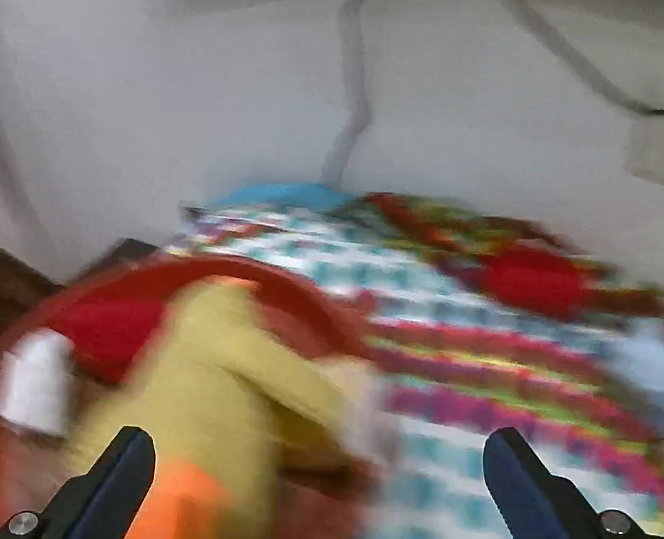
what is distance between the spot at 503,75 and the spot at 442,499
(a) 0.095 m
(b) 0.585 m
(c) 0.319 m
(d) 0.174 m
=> (c)
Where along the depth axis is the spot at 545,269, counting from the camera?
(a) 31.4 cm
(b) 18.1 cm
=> (a)
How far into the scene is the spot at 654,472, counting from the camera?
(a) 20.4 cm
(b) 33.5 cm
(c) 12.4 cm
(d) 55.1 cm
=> (a)
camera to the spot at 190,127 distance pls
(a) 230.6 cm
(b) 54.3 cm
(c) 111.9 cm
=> (b)
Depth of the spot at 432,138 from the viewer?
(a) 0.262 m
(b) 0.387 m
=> (b)
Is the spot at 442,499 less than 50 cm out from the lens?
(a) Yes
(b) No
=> (a)
